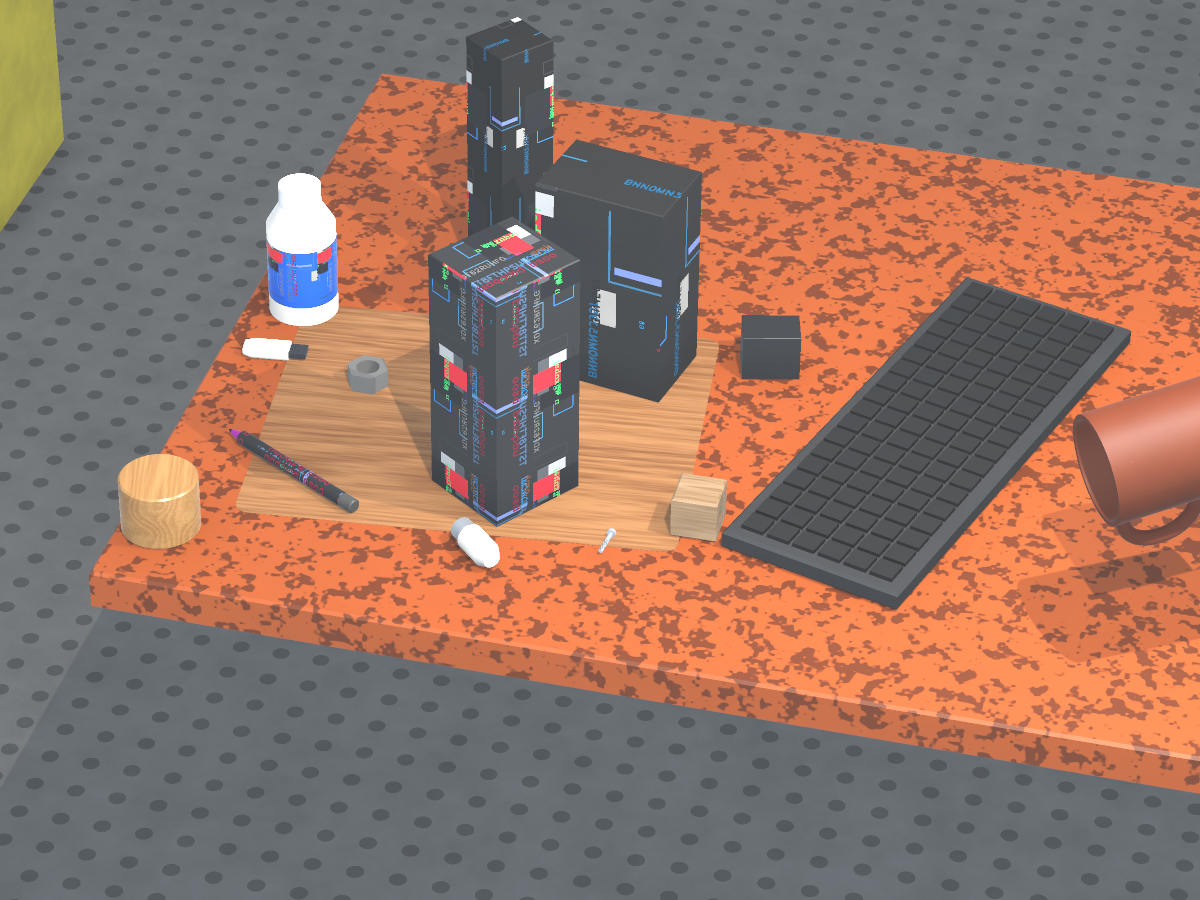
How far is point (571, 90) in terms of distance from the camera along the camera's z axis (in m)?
4.49

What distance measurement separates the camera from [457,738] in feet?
11.74

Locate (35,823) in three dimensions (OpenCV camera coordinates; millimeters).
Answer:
(-487, 322, 3481)

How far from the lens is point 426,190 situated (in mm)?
3008

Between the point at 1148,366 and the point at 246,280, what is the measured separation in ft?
5.05

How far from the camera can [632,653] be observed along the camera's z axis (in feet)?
8.42

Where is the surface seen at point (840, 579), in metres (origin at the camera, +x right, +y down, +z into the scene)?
(0.156, 0.084, 2.615)

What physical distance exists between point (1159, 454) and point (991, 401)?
29.6cm

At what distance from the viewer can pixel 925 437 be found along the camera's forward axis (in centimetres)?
273.2

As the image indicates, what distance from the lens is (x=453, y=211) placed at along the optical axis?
9.794 ft

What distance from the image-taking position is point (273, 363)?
2.82 m

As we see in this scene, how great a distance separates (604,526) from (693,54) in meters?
1.95

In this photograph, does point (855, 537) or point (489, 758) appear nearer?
point (855, 537)

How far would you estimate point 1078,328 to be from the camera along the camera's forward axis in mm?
2839

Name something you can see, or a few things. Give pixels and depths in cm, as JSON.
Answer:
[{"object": "plug", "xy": [475, 542], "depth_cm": 263.0}, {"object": "box", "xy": [504, 370], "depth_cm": 260.2}]

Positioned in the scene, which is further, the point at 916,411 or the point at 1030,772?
the point at 1030,772

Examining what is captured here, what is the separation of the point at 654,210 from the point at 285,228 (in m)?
0.28

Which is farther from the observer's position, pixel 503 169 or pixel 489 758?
pixel 489 758
